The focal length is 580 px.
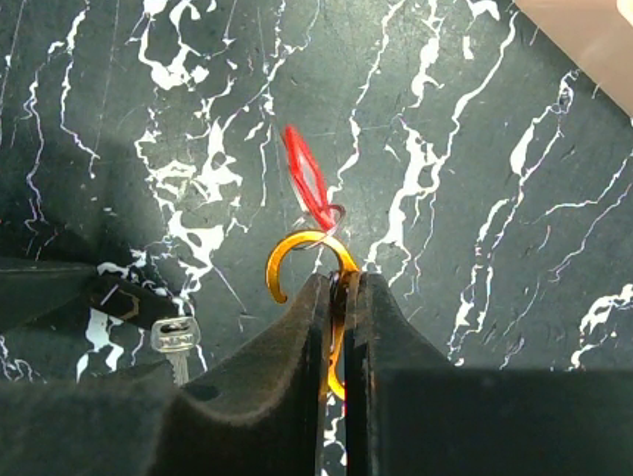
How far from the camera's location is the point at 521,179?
1.014 ft

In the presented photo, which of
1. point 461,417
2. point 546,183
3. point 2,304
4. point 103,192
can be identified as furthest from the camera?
point 546,183

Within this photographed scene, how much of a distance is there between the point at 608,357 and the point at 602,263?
2.86 inches

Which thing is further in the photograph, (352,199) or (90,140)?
(352,199)

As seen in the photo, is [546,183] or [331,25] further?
[546,183]

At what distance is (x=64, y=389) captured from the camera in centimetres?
3.9

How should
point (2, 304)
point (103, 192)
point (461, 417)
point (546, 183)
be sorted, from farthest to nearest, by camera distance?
point (546, 183) > point (103, 192) > point (2, 304) > point (461, 417)

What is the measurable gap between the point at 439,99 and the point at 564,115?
2.84 inches

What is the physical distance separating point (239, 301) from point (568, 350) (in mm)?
211

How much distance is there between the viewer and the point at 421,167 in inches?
11.79

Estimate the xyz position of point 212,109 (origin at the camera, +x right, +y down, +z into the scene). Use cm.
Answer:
(-4.8, -6.0, 27.6)

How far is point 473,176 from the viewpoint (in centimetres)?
30.5

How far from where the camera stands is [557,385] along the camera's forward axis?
3.6 cm

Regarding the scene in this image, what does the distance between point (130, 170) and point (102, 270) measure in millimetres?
55

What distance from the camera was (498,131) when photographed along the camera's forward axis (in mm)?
297

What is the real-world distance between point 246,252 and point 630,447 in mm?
278

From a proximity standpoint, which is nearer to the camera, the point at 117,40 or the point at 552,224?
the point at 117,40

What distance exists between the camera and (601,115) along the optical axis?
300mm

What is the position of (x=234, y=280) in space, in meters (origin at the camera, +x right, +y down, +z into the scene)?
(-0.042, 0.022, 0.312)

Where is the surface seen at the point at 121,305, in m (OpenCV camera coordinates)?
(-0.097, 0.034, 0.302)

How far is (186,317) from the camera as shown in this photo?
1.032ft

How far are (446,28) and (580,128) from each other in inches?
3.76

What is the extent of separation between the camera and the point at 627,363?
371 mm
